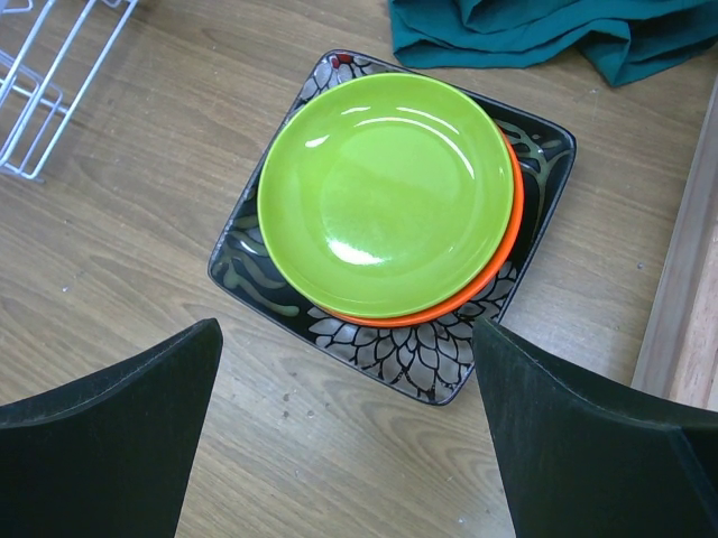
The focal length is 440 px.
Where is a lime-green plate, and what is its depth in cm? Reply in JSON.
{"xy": [385, 196], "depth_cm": 26.8}
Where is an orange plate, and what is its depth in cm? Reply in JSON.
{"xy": [482, 279], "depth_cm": 23.6}
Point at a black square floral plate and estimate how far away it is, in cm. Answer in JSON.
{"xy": [424, 361], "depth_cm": 27.3}
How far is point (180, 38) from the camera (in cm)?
38.2
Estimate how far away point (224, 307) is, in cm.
32.7
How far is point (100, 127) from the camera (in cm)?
38.2
